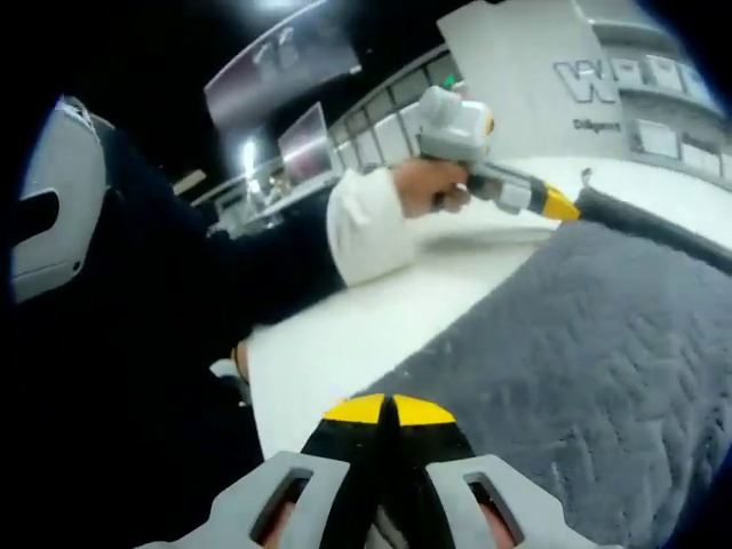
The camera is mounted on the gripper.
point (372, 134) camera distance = 433.7cm.
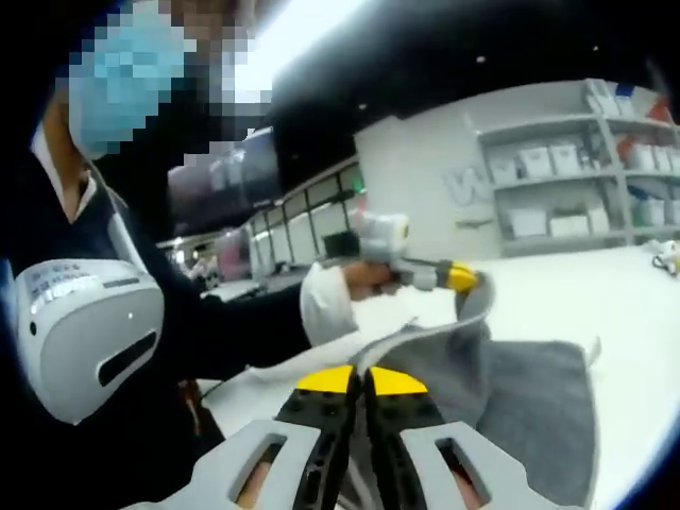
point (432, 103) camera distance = 233.2cm.
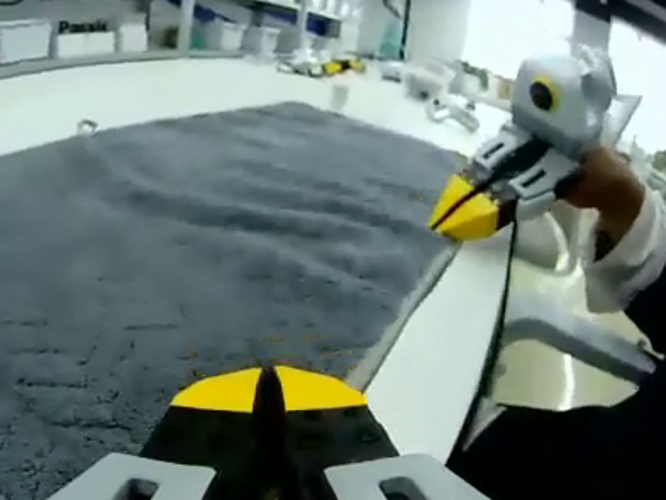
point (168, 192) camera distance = 22.7cm.
